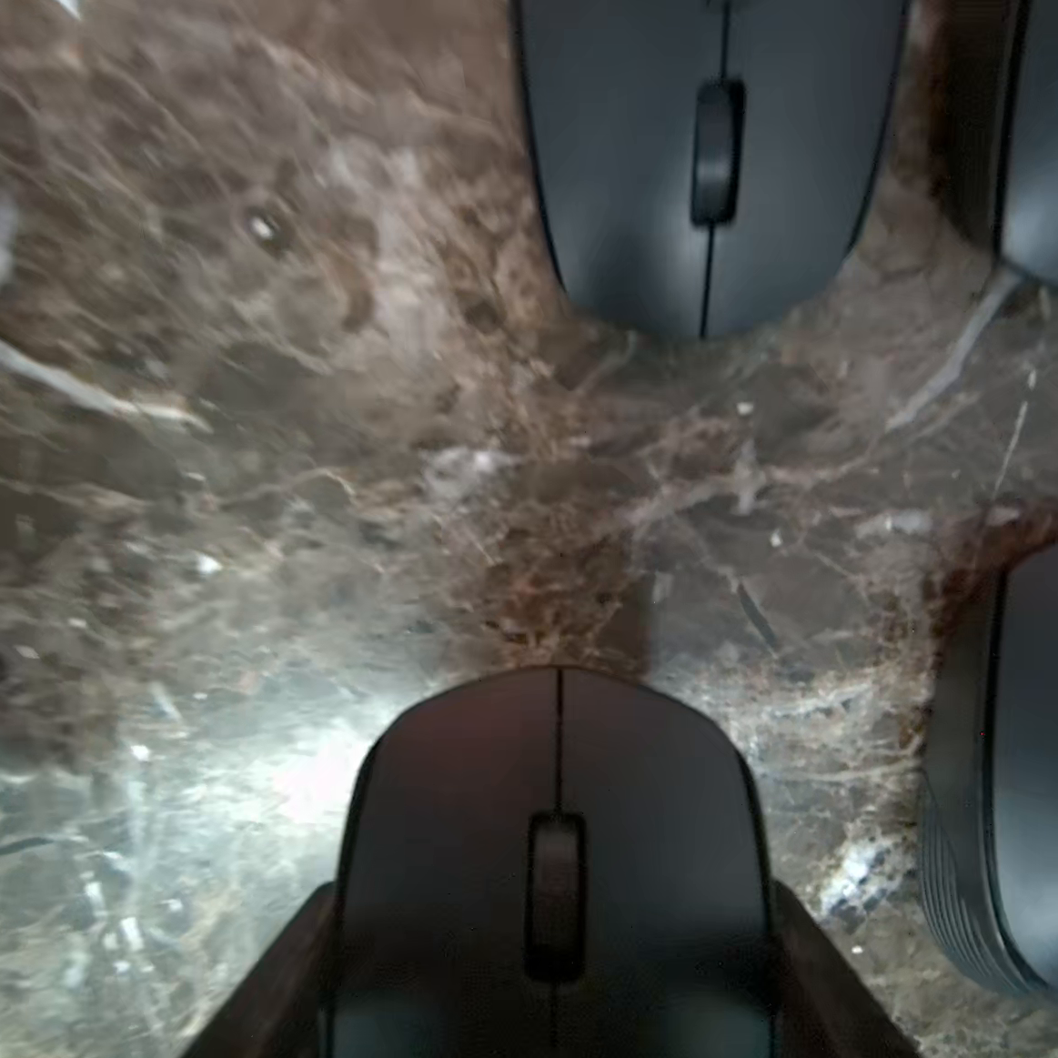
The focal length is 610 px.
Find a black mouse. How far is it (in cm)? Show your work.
Pixel: (704, 111)
Opposite edges: (535, 168), (875, 168)
Size in the image = 875 - 535 = 340 px
Real size ≈ 5.1 cm
Depth = focal length * real size / size in the image = 610 * 5.1 / 340 = 9.2 cm
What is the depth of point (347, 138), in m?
0.110
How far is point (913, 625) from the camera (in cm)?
13.0
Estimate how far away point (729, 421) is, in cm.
12.1
